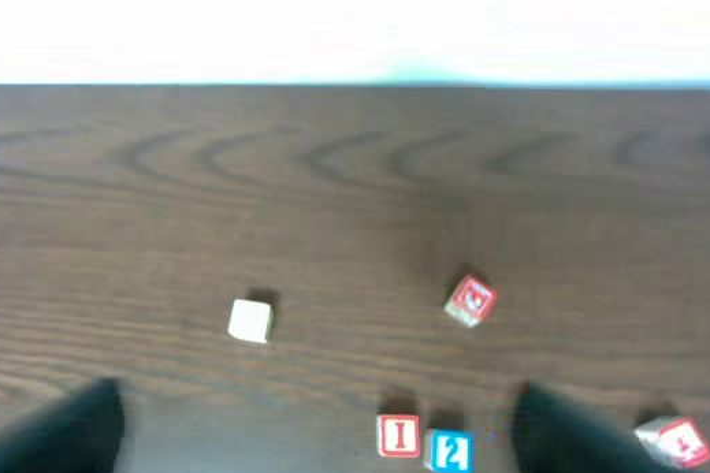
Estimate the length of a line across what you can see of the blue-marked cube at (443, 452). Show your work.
True span ~ 3.6 cm
Opposite edges: (426, 451), (472, 454)
Span in pixels = sqrt((472 - 426)**2 + (454 - 451)**2) = 46 px
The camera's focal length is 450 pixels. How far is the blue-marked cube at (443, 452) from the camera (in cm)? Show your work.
Distance = focal length * true span / span in pixels = 450 * 3.6 / 46 = 35.2 cm
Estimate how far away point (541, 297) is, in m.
0.422
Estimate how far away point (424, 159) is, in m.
0.483
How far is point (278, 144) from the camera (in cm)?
49.6
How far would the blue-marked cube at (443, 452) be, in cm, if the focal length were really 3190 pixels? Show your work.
Distance = focal length * true span / span in pixels = 3190 * 3.6 / 46 = 249.7 cm
